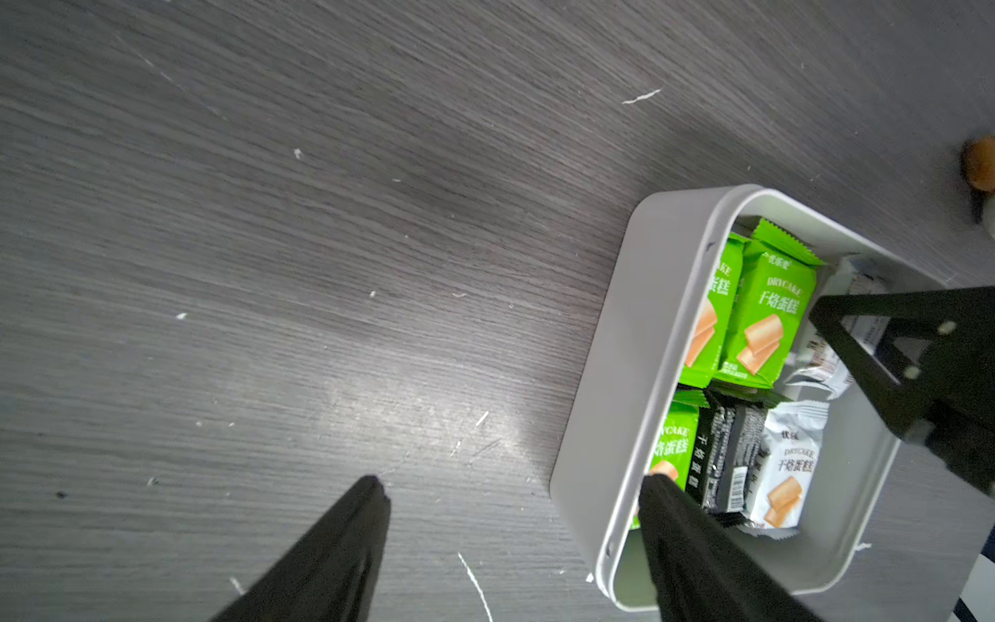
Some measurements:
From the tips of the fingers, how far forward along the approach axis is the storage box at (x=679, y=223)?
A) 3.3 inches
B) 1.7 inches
A)
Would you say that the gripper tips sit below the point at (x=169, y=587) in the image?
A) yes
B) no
B)
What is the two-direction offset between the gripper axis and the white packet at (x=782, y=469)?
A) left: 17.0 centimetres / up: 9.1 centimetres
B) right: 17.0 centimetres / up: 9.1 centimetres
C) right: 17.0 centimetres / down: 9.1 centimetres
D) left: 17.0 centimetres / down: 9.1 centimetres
C)
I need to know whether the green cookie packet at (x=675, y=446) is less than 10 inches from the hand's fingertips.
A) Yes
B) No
A)
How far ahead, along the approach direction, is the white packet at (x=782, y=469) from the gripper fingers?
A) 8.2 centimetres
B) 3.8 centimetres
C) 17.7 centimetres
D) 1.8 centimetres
A)
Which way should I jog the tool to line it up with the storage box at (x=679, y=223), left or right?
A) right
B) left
A)
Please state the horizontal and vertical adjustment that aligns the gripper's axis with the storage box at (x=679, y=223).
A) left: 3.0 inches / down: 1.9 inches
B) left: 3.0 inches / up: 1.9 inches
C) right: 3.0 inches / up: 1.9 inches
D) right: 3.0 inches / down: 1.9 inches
C)
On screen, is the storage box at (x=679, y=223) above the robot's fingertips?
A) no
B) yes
B)
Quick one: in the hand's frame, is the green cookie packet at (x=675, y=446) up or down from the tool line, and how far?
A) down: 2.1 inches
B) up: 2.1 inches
A)
